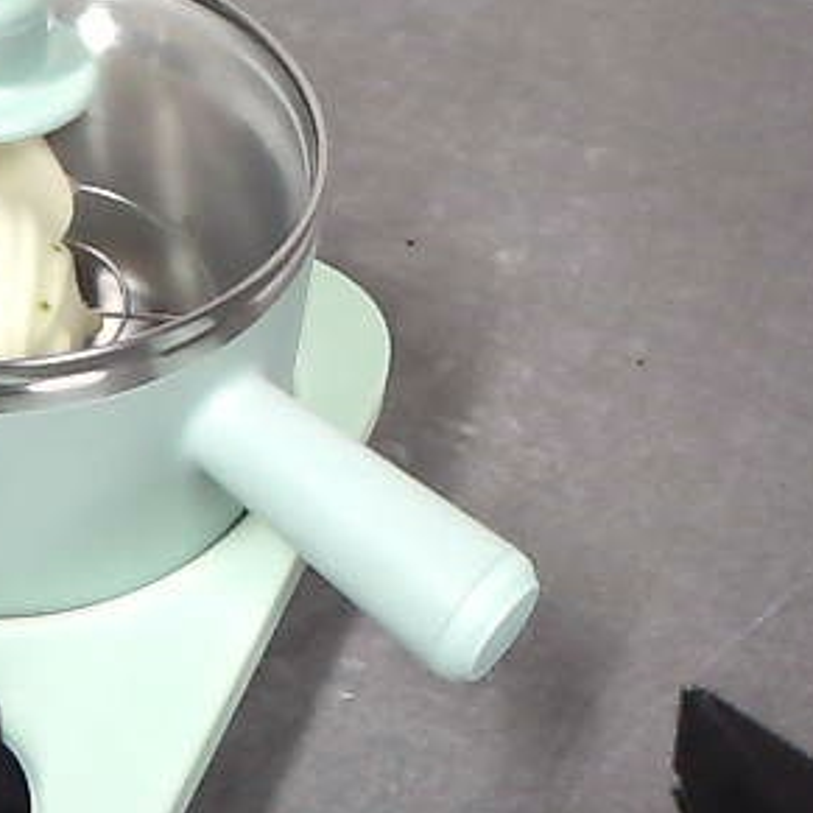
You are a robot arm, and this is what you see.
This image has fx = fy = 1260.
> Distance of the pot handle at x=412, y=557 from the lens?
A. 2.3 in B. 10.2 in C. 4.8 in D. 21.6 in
B
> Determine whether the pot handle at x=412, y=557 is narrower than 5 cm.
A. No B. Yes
B
